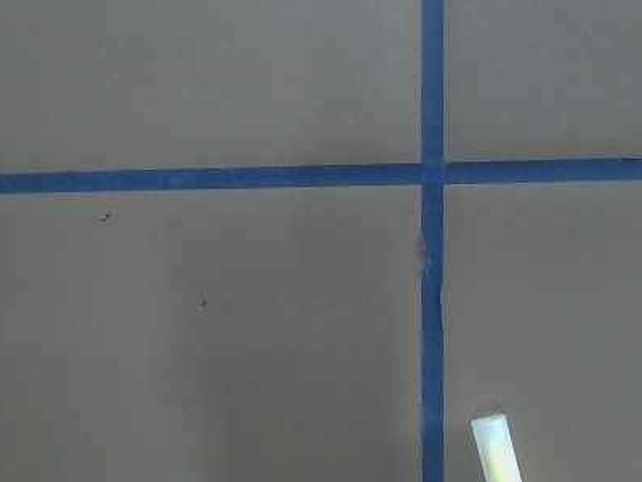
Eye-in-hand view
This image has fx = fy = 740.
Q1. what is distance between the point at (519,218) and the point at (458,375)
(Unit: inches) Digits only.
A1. 3.0

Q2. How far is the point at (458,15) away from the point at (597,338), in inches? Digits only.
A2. 6.3

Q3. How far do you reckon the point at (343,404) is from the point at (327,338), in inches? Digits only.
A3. 1.2

